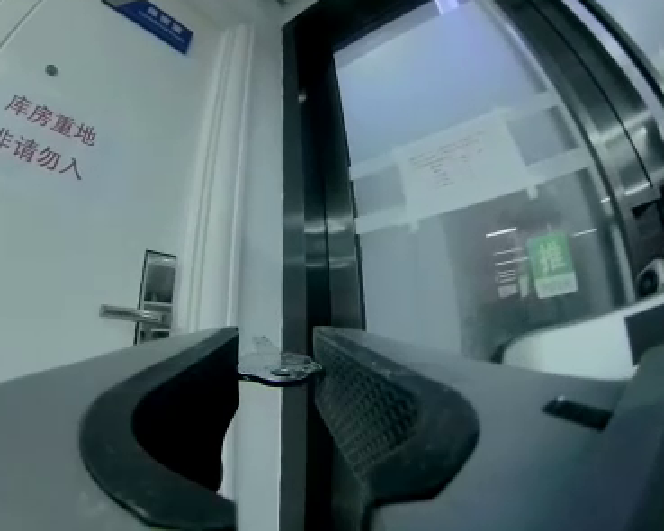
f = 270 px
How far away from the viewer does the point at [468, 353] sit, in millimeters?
648 mm
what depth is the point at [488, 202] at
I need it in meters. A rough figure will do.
0.66 m
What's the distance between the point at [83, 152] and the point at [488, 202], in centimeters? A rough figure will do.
92 cm
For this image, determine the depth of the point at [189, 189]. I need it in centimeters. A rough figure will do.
56 cm
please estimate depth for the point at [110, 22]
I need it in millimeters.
340 mm
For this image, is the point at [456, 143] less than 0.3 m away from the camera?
nope
